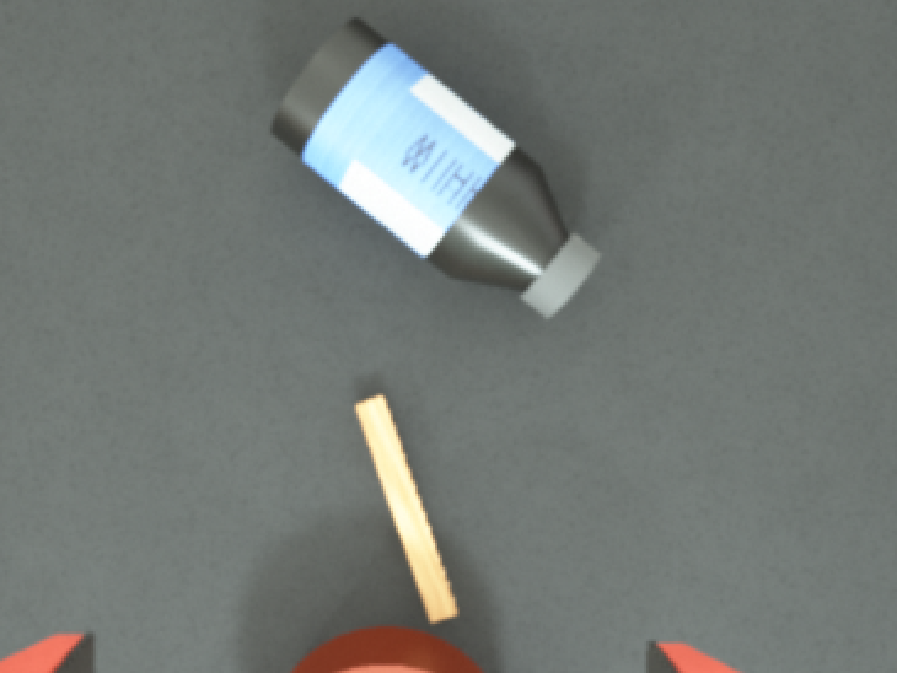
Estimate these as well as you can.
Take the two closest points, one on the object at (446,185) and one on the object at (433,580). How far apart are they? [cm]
5.3 centimetres.
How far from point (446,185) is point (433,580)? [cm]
15.4 centimetres.
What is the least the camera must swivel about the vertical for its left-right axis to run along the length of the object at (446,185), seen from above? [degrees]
39°.
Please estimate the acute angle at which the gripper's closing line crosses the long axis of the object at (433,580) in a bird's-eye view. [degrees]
70°.
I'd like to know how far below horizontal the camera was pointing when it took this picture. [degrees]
87°.
